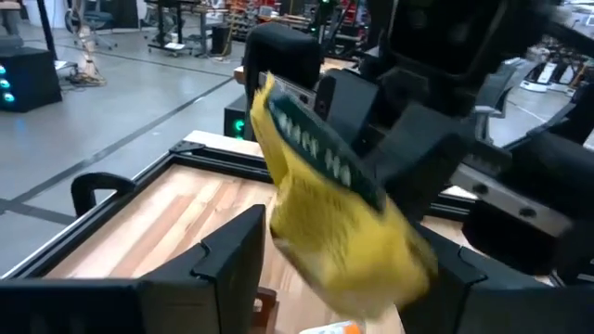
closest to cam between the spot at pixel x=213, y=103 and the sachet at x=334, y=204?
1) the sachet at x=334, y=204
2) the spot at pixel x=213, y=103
1)
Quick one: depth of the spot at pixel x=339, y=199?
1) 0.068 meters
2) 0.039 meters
1)
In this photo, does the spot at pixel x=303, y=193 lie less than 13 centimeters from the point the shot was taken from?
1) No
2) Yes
2)
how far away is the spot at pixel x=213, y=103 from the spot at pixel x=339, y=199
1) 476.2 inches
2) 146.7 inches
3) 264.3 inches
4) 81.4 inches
2)
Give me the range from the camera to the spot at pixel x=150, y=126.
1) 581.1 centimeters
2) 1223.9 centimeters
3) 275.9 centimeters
3)
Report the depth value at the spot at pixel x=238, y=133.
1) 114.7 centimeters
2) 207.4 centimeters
2)
